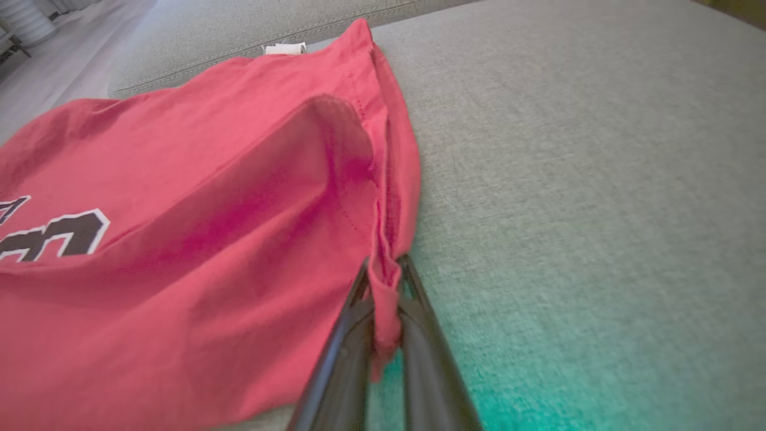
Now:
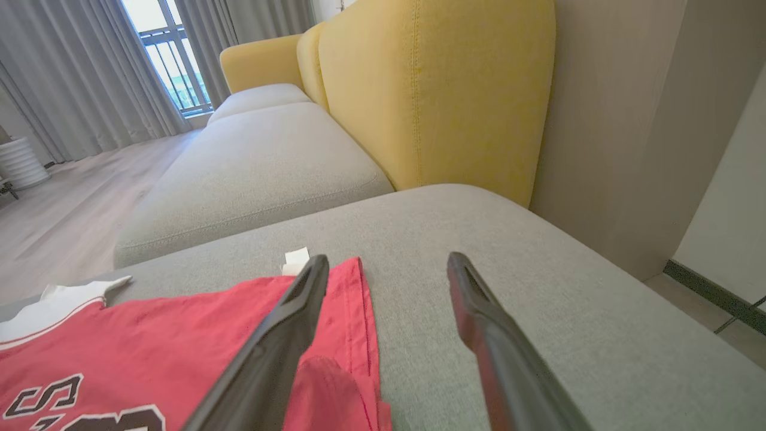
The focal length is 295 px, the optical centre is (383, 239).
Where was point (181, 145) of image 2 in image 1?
out of view
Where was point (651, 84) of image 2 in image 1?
out of view
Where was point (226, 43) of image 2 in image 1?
out of view
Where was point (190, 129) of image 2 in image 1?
out of view
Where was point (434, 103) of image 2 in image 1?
out of view
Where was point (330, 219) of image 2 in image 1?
[413, 28]
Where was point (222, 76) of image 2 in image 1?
out of view
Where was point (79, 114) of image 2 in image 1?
out of view
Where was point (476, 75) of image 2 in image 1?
out of view
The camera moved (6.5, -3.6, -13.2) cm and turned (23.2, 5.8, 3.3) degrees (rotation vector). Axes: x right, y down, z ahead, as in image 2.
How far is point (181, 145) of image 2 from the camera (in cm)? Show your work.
Match in image 1: out of view, so can't triangulate
Depth by eye ≈ 261.2 cm
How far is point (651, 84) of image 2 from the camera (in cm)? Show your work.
Match in image 1: out of view, so can't triangulate
Depth by eye ≈ 41.6 cm
